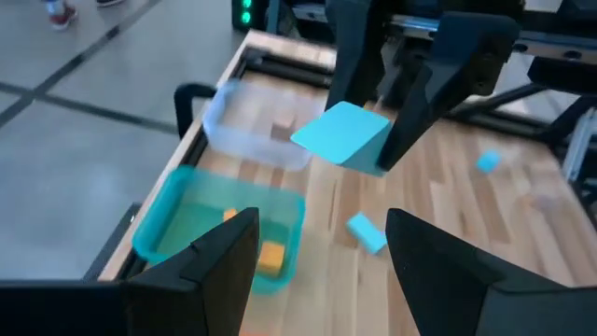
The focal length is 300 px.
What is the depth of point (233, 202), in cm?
45.8
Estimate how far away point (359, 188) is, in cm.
52.3
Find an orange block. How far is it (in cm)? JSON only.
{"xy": [270, 260], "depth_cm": 38.1}
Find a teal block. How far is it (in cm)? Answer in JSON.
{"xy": [342, 136], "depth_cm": 16.0}
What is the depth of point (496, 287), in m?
0.057
